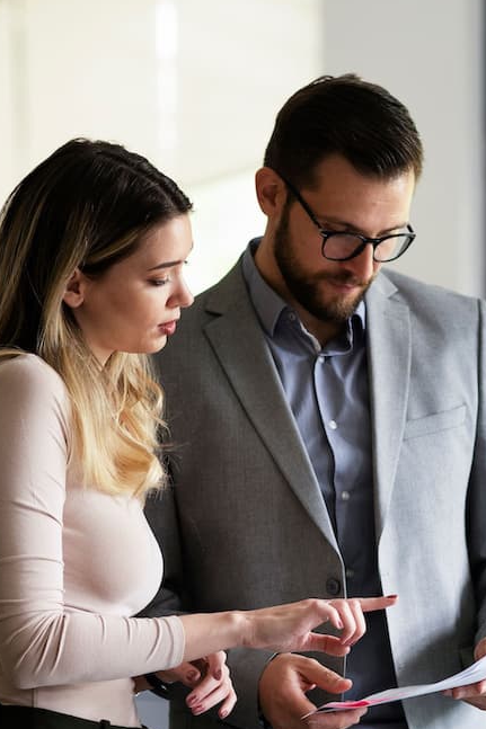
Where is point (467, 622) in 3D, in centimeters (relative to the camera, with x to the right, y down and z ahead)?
(25, 29, 254)

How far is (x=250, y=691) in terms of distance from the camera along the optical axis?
2.43m

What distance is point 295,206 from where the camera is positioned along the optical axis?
249 cm

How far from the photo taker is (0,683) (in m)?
2.14

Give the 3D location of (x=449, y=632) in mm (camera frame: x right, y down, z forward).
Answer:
(227, 296, 2504)

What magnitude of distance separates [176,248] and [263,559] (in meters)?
0.41

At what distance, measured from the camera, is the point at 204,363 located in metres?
2.58

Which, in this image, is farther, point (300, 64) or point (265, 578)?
point (300, 64)

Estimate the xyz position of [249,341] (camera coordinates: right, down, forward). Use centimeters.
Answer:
(1, -3, 257)

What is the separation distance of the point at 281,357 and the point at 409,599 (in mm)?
318

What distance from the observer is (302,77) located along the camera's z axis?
5.85 metres

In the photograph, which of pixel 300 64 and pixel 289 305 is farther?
pixel 300 64

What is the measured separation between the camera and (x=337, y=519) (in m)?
2.52

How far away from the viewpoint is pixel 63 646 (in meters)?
2.08

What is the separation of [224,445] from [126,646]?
0.45 metres

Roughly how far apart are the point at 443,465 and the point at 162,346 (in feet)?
1.14

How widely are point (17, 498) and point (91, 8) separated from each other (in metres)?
4.84

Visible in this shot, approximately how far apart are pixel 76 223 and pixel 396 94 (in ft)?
10.5

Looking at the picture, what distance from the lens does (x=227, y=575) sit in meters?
2.52

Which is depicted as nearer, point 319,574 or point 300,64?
point 319,574

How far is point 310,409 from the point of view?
256cm
